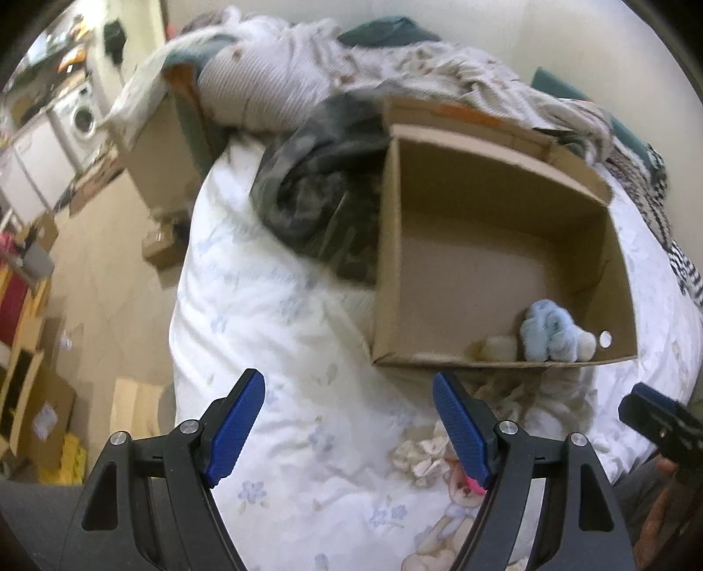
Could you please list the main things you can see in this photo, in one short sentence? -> I can see a bed with a floral sheet, an open cardboard box, fluffy items, a dark plastic bag, rumpled bedding, a washing machine and black gripper fingers with blue pads.
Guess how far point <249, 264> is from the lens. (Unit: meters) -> 0.283
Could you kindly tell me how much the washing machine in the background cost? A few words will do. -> Sorry, the photo can't tell.
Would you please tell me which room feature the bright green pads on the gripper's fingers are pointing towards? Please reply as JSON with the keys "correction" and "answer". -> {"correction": "The pads on the gripper's fingers are blue, not bright green.", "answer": "They point towards the bed and the things on it."}
